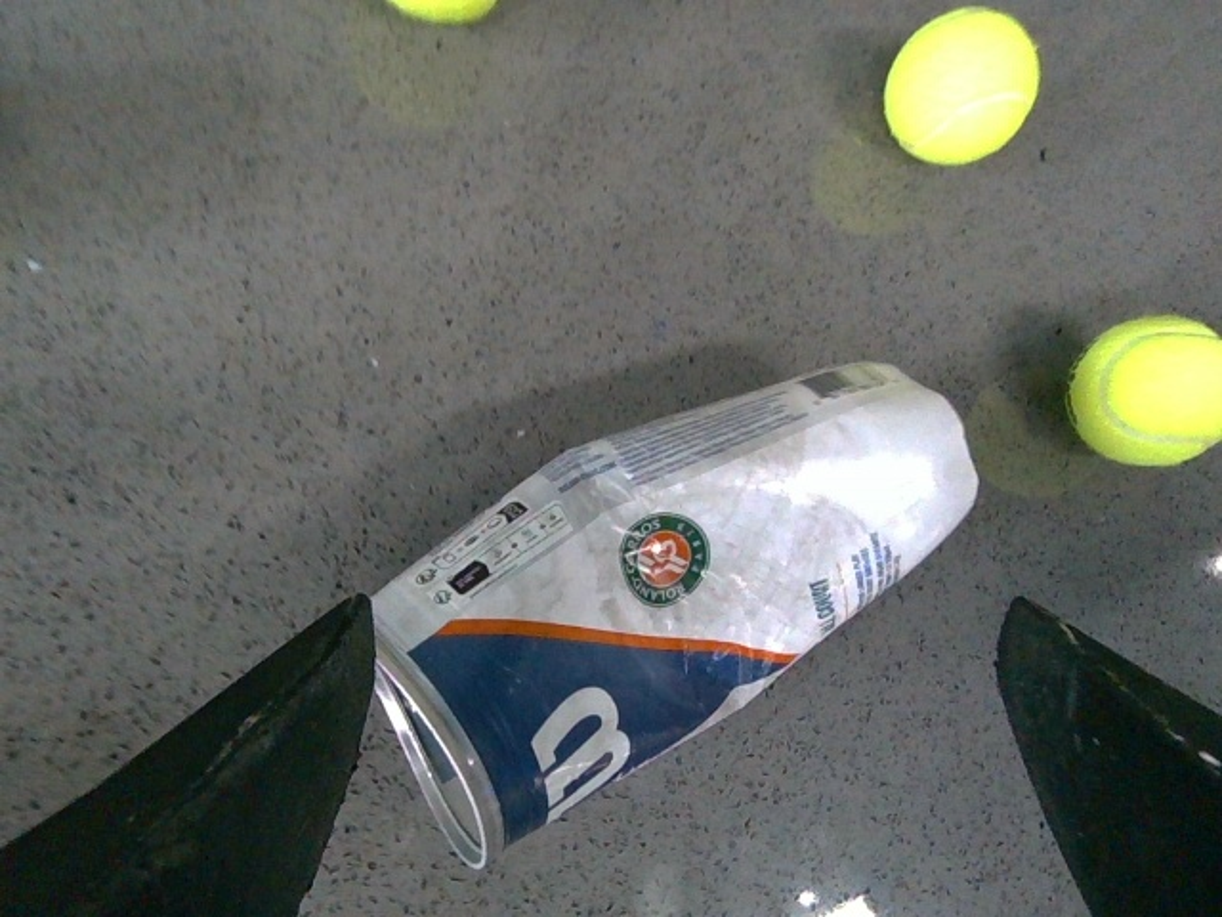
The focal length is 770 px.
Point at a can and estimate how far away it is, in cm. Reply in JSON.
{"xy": [669, 612], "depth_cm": 20.4}
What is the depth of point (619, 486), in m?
0.213
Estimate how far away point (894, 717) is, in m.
0.300
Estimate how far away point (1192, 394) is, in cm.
31.2
